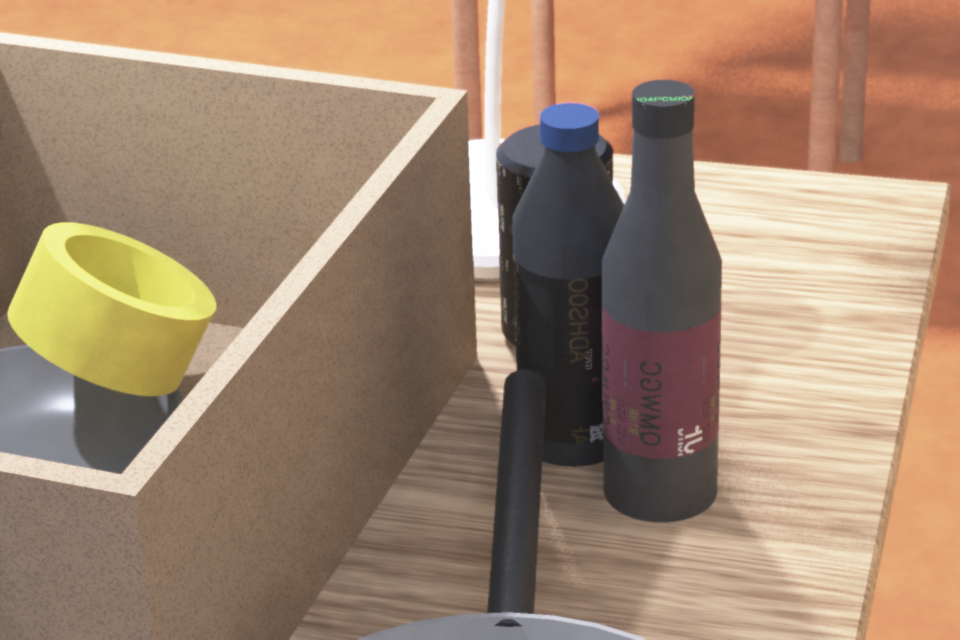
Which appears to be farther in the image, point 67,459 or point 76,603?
point 67,459

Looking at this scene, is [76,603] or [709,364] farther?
[709,364]

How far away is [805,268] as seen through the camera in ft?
4.86

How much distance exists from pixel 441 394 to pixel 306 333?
21.6 centimetres

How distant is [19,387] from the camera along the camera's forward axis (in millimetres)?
1358

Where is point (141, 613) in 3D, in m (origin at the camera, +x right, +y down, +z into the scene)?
(-0.143, 0.124, 1.028)

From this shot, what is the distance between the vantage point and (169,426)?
1.04m

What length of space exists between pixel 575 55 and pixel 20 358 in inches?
77.04

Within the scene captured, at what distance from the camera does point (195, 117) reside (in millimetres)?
1372

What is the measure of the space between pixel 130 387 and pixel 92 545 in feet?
0.89

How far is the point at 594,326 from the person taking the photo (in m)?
1.26

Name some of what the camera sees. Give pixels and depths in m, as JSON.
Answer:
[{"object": "bottle", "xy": [565, 280], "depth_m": 1.246}]

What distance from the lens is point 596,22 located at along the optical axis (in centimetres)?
333.5

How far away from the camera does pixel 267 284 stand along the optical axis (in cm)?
141.3

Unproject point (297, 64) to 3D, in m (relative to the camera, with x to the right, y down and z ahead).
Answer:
(-0.244, -0.341, 3.248)

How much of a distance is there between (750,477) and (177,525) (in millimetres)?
371

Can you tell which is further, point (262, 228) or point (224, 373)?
point (262, 228)

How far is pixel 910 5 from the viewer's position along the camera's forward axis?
335.0 cm
